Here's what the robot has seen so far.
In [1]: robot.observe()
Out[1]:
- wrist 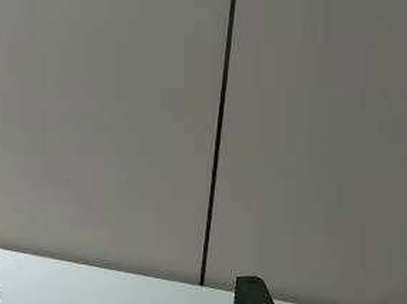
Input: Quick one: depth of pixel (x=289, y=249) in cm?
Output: Looks like 55.2cm.
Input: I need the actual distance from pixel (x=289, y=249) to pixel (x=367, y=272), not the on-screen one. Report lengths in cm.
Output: The distance is about 7.1cm.
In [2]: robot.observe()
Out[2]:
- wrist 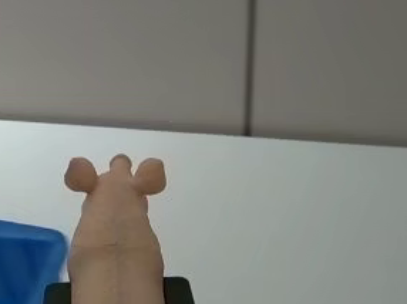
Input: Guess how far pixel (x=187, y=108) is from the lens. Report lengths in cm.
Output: Maybe 51.3cm.
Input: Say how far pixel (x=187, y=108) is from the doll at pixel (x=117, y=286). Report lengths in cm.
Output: 36.8cm or so.
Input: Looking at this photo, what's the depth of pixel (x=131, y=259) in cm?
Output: 15.9cm.
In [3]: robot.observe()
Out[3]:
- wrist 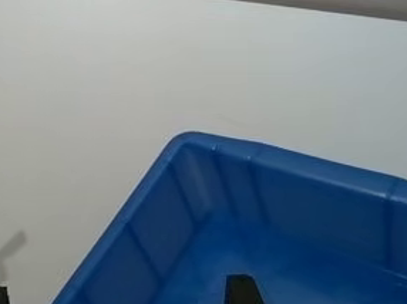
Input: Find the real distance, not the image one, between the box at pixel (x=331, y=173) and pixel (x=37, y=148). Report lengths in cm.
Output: Somewhere around 27.5cm.
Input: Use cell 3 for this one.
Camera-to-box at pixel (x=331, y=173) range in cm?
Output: Approximately 30.3cm.
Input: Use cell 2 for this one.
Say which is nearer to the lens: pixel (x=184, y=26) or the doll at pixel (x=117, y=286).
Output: The doll at pixel (x=117, y=286) is closer to the camera.
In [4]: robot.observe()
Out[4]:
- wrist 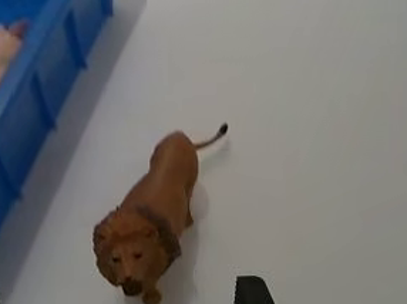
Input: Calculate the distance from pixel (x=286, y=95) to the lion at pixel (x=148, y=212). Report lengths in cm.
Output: Estimated: 14.2cm.
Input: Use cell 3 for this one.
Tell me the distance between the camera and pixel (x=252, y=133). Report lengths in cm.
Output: The depth is 43.5cm.
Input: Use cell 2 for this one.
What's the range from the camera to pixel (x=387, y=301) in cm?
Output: Approximately 37.8cm.
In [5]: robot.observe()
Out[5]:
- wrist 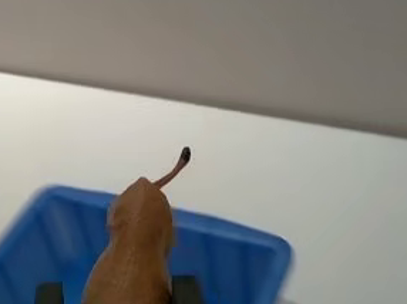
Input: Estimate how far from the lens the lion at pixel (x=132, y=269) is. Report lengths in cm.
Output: Roughly 16.3cm.
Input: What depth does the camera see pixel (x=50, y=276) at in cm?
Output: 39.5cm from the camera.
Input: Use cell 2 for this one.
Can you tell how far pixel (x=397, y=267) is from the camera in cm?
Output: Roughly 39.9cm from the viewpoint.
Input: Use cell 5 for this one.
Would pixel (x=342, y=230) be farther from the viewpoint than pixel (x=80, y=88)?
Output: No
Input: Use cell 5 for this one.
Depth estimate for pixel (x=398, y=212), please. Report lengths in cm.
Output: Estimated at 44.1cm.
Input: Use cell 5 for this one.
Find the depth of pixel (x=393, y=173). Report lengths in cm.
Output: Close to 47.0cm.
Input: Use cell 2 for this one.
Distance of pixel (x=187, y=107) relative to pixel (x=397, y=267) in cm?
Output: My estimate is 21.6cm.
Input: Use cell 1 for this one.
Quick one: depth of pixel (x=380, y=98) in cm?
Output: The camera is 48.9cm from pixel (x=380, y=98).
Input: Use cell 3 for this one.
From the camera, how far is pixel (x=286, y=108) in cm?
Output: 44.2cm, roughly.
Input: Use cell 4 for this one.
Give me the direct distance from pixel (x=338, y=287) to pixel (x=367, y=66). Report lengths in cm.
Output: Straight line: 13.7cm.
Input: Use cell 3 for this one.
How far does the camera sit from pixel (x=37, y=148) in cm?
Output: It's roughly 48.0cm from the lens.
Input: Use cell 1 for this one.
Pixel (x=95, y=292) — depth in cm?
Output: Roughly 54.2cm from the viewpoint.
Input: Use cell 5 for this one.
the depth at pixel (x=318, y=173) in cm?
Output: I'd say 47.8cm.
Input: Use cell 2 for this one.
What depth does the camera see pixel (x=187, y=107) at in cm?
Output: It's roughly 51.2cm from the lens.
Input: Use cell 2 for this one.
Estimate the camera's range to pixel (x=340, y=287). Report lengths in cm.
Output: About 38.7cm from the camera.
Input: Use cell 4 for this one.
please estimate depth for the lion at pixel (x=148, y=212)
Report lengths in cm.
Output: About 22.1cm.
